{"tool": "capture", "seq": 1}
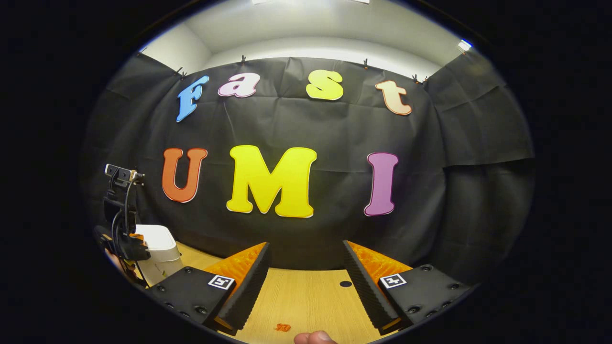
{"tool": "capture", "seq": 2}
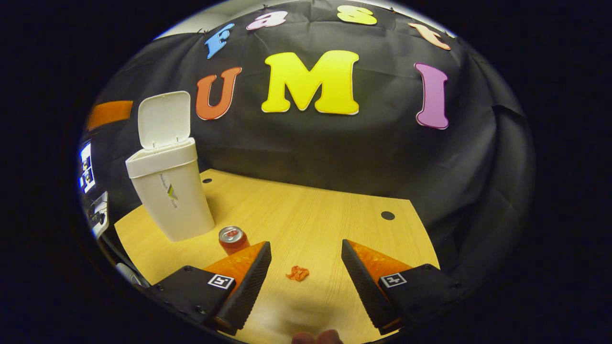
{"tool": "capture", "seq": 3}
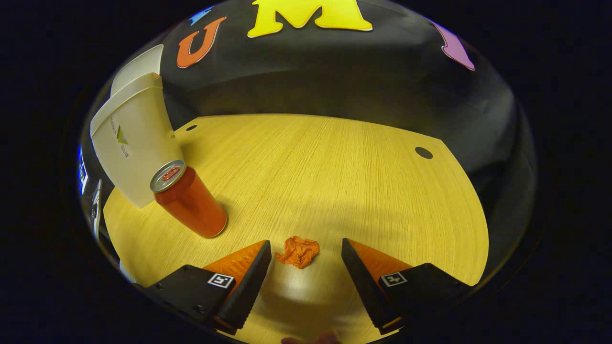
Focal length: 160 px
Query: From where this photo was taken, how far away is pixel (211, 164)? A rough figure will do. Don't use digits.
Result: Twenty-eight centimetres
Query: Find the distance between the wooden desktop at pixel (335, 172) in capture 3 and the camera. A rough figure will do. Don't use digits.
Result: Twenty-six centimetres
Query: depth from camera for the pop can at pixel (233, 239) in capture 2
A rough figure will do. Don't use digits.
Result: Twenty-four centimetres
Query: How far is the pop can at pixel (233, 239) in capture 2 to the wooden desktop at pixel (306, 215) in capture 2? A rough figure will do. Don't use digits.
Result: Twenty-eight centimetres
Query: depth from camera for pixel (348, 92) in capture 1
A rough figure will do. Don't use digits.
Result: Sixty-six centimetres
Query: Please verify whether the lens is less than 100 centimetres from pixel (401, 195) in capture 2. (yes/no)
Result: Yes
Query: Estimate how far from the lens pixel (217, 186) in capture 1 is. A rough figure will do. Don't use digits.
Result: Fifty-six centimetres
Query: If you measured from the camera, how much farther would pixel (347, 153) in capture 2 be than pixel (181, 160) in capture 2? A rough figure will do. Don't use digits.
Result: Twenty-seven centimetres
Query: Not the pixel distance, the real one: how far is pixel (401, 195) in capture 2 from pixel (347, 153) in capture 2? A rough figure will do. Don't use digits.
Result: Thirty-two centimetres
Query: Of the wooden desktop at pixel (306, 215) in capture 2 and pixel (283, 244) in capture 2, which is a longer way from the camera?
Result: The wooden desktop at pixel (306, 215) in capture 2
